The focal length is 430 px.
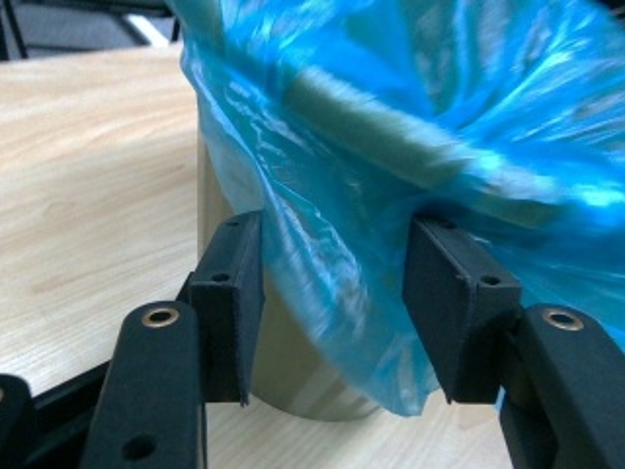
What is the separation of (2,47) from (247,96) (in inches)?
43.79

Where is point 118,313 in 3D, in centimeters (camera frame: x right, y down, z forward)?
(-11.8, 4.8, 25.3)

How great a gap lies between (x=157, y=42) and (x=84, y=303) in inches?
62.12

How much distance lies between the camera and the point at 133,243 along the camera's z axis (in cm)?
29.0

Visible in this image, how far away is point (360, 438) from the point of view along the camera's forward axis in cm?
24.3

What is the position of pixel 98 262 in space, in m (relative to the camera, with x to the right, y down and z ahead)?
(-0.140, 0.019, 0.272)

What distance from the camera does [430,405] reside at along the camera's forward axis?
27.0 centimetres

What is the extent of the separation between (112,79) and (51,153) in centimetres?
12.5

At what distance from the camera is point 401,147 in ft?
0.302

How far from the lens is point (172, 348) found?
0.206 feet

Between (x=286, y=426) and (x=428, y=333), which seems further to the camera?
(x=286, y=426)

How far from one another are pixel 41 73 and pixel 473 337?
0.449 metres

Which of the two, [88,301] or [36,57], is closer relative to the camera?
[88,301]

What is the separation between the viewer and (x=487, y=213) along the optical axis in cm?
9.6

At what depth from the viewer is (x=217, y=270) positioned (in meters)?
0.078

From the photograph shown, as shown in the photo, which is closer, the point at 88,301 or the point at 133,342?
the point at 133,342

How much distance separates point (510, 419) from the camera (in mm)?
72

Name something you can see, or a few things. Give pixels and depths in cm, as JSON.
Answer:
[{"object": "round beige bin", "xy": [293, 360], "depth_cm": 19.9}]
